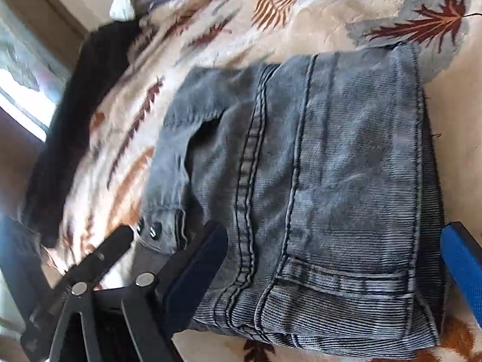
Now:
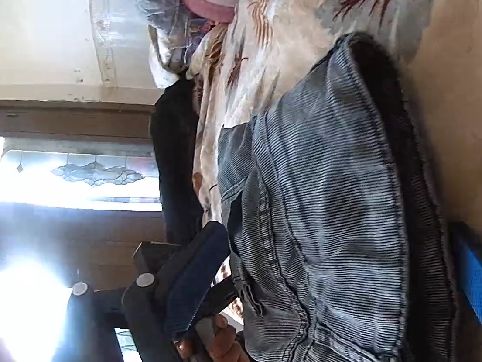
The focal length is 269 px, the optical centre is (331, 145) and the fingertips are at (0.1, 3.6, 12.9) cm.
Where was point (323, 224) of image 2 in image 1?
[347, 149]
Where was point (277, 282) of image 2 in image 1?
[234, 212]
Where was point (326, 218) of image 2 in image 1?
[352, 145]
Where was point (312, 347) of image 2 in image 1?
[277, 286]
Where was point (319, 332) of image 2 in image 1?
[293, 266]
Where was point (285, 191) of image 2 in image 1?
[308, 117]
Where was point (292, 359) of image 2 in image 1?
[236, 304]
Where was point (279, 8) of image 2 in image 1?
[315, 5]
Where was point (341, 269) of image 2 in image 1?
[350, 195]
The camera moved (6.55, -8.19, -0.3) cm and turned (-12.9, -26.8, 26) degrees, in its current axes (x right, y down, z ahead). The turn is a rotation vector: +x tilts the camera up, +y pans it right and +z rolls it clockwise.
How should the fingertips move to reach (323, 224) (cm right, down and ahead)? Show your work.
Match in image 1: (347, 149)
Lens distortion: small
With the camera's turn undone = (347, 149) rotated by (12.9, 26.8, -26) degrees = (470, 43)
Shift in y = 43 - 224 = -181 px
Pixels from centre = 43 - 145 = -102 px
Depth = (focal length * move down - pixels from centre * move ahead) / shift = (269 * (-8.19) - (-102) * (-0.3)) / (-181) = (-2203.11 - 30.6) / (-181) = -2233.71 / (-181) = 12.3 cm
Right of the camera = (x - centre x) * depth / focal length = (323 - 331) * 12.3 / 269 = -0.4 cm
Down from the camera = (y - centre y) * depth / focal length = (224 - 145) * 12.3 / 269 = 3.6 cm
Offset = (right, down, depth) - fingertips = (-0.4, 3.6, 12.3) - (0.1, 3.6, 12.9) = (-0.5, 0.0, -0.6) cm
Between the fingers? yes
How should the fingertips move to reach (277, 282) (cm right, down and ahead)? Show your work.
Match in image 1: (234, 212)
Lens distortion: too large to triangulate
Estimated depth ≈ 15.4 cm
Right of the camera ≈ -3.5 cm
Down from the camera ≈ 8.8 cm
Offset = (right, down, depth) - fingertips = (-3.5, 8.8, 15.4) - (0.1, 3.6, 12.9) = (-3.6, 5.2, 2.5) cm
Between the fingers? no
